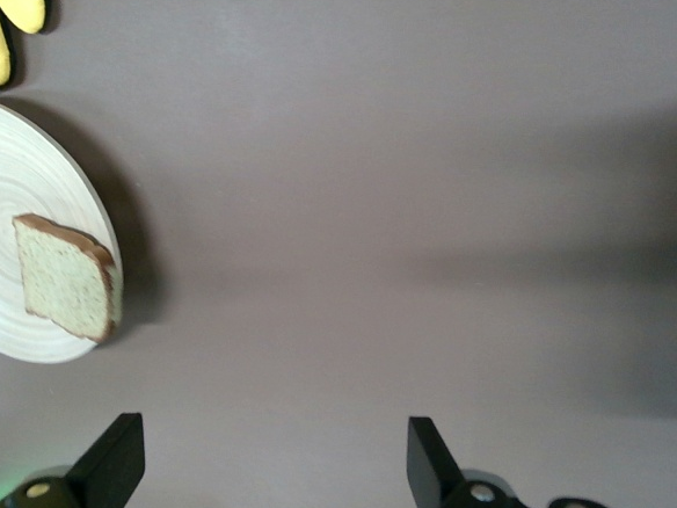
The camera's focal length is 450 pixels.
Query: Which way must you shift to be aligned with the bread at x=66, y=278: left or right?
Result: Pretty sure it's left.
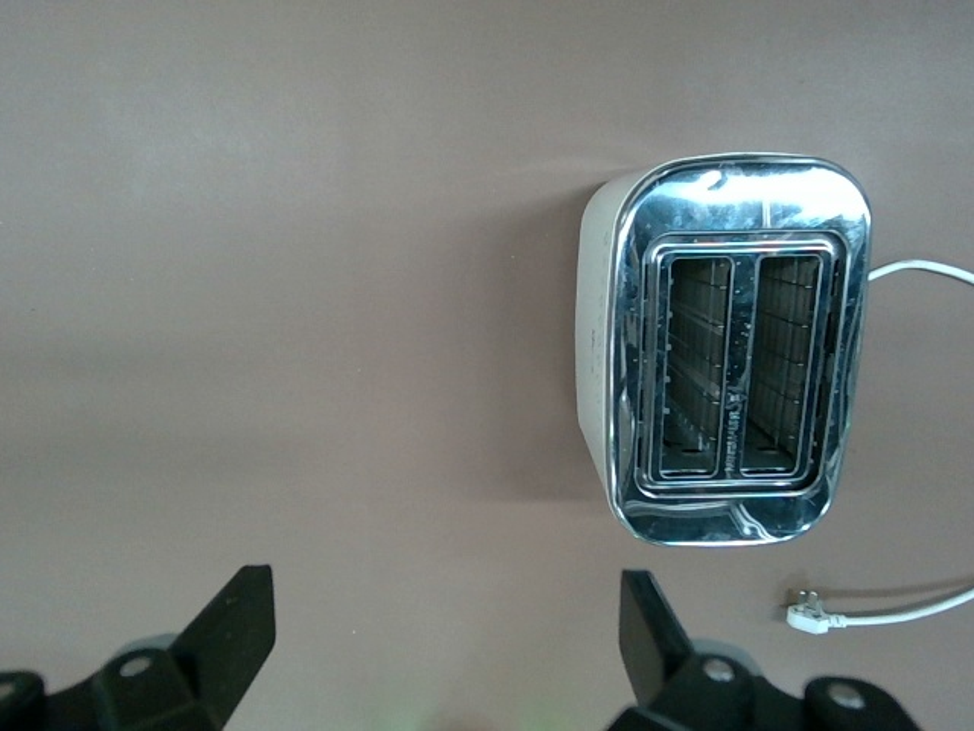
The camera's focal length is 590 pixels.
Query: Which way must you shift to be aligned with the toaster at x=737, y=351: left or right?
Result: Pretty sure it's right.
